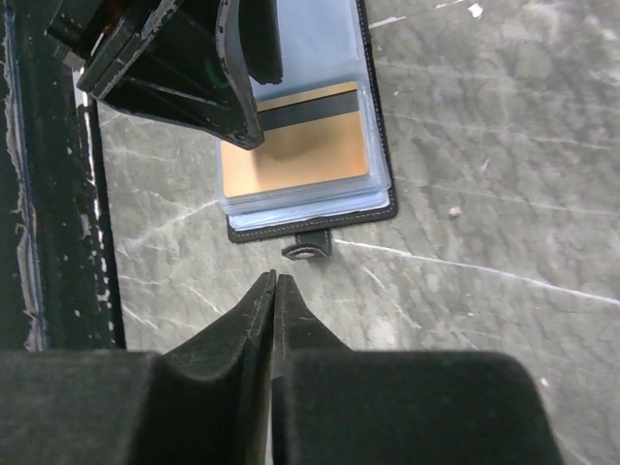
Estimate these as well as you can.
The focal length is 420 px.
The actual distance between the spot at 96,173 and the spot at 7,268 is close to 10.3 cm.
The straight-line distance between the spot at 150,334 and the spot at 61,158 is 14.7 cm.
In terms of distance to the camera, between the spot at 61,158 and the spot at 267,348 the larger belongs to the spot at 61,158.
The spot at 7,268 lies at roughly 30.4 cm from the camera.
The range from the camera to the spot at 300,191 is 23.8 cm.
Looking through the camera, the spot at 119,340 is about 28.5 cm away.
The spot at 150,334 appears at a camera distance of 27.8 cm.
